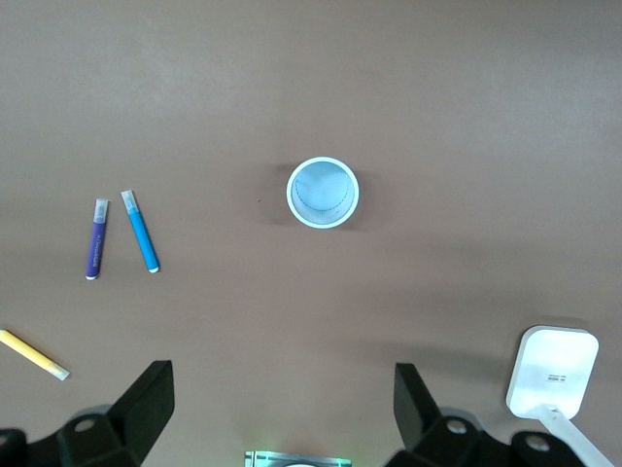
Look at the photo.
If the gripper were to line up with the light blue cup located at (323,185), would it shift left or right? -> right
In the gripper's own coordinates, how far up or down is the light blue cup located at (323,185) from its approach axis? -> up: 8.7cm
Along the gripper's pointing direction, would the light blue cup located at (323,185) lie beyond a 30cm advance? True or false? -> true
